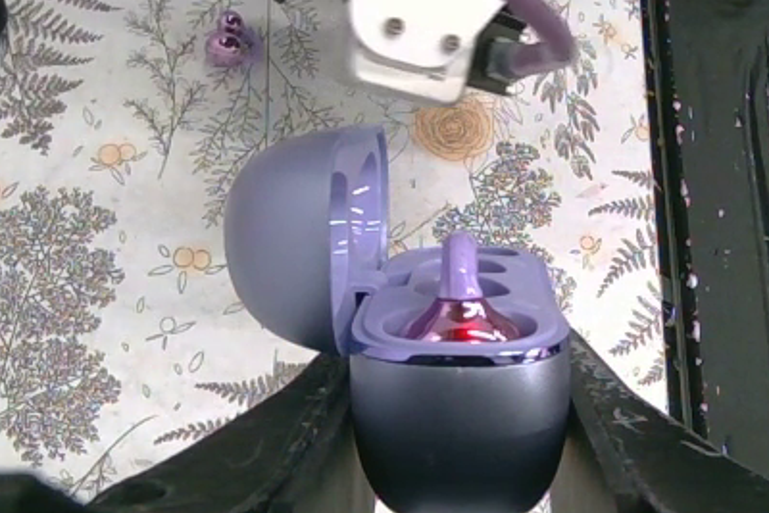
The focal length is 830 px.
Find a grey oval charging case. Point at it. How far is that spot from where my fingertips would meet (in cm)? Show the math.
Where the fingertips would meet: at (462, 343), depth ~ 14.9 cm
Grey oval charging case: at (462, 404), depth ~ 9.3 cm
Forward = object depth - fingertip depth = 9.3 - 14.9 = -5.6 cm
Right of the fingertips ~ 0.1 cm
Down from the fingertips ~ 0.0 cm
Total distance = sqrt(forward**2 + right**2 + down**2) = sqrt((-5.6)**2 + 0.1**2 + 0.0**2) = 5.6 cm
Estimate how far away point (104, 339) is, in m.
0.356
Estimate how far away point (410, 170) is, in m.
0.411
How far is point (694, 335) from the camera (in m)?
0.414
